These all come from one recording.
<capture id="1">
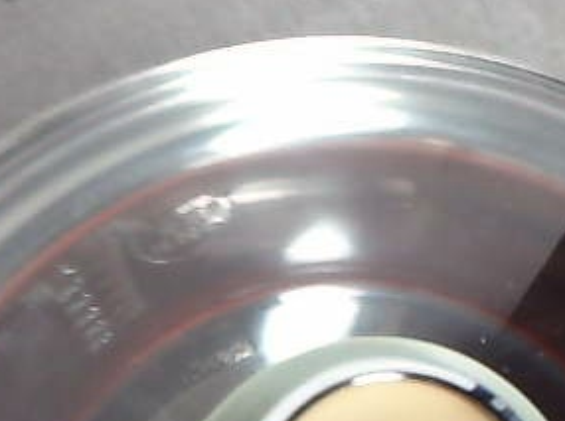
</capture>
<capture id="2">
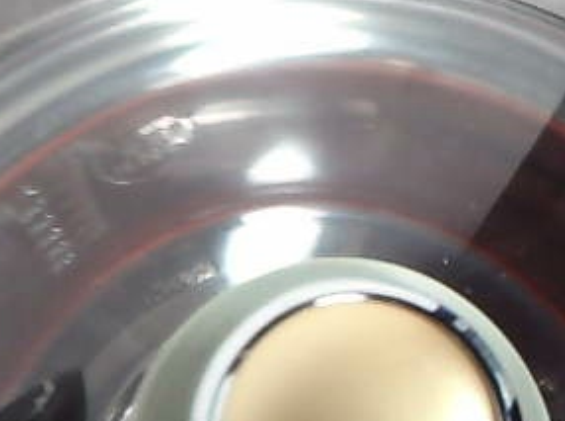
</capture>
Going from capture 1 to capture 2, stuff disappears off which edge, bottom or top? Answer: top
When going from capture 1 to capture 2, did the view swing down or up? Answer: down
